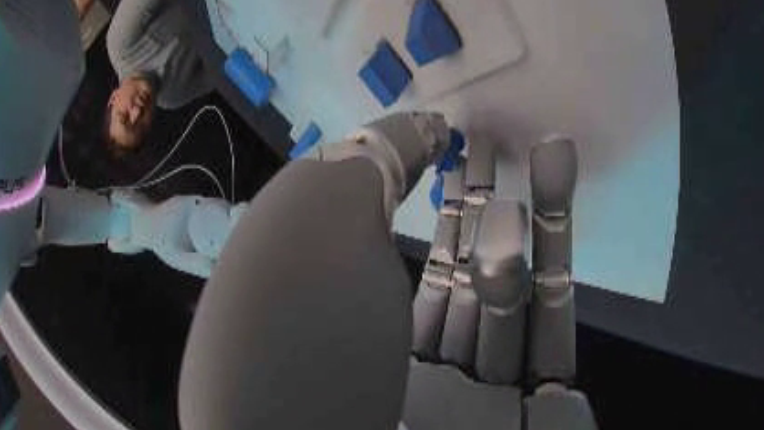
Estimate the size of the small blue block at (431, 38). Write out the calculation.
Real span ≈ 1.8 cm
Endpoints: (413, 10), (443, 56)
Span in the image = √((443 − 413)² + (56 − 10)²) = 55 px
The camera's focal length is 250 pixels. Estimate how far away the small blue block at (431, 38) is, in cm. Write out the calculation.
Distance = focal length × real span ÷ span in the image = 250 × 1.8 ÷ 55 = 8.2 cm
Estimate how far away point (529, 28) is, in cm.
7.3
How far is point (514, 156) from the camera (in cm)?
12.6
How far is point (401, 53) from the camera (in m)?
0.112
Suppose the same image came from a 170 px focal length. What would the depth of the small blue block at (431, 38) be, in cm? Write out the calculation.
Distance = focal length × real span ÷ span in the image = 170 × 1.8 ÷ 55 = 5.6 cm
